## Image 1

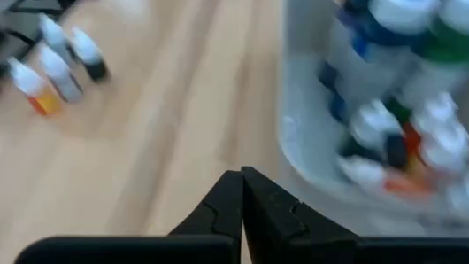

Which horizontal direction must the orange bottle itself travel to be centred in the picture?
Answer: Right
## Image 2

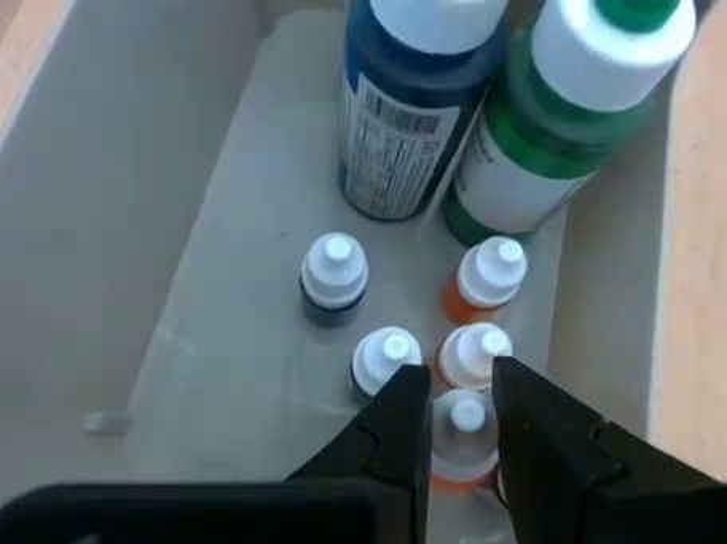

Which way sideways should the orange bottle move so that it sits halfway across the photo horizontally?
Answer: Left
